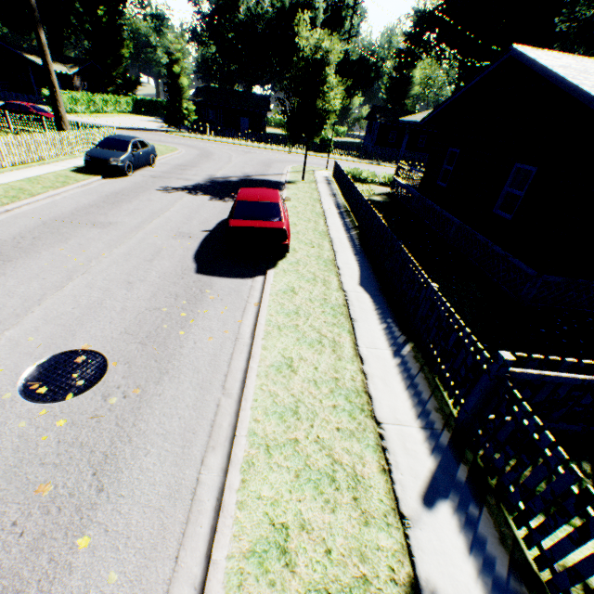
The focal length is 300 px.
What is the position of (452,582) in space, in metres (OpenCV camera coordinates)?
(1.61, 2.96, 3.08)

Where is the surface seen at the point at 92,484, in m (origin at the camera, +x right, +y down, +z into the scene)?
(-2.40, 2.20, 3.48)

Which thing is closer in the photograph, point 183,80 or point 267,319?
point 267,319

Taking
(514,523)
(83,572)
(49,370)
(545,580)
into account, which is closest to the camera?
(83,572)

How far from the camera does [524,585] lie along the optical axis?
10.3 ft

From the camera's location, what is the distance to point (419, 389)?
532cm

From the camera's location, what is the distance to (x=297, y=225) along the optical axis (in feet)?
39.6

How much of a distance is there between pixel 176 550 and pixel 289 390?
2.40m

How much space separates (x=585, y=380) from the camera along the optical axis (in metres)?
4.20

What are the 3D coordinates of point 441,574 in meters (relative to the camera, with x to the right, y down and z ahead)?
(1.52, 2.92, 3.13)

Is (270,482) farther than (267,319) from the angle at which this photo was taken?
No

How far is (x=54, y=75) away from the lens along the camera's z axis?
18.6 metres

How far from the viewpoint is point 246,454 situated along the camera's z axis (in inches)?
154

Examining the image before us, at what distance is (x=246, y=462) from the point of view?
12.6ft

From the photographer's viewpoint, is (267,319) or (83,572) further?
(267,319)

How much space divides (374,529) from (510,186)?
1118 cm

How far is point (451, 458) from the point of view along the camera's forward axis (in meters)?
4.27

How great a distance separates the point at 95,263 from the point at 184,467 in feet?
20.5

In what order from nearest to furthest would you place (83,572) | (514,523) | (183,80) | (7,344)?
(83,572) → (514,523) → (7,344) → (183,80)

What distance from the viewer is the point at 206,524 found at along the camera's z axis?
10.9 ft

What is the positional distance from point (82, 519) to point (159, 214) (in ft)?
33.7

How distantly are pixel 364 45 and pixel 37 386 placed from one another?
61268 mm

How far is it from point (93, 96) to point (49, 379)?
171 feet
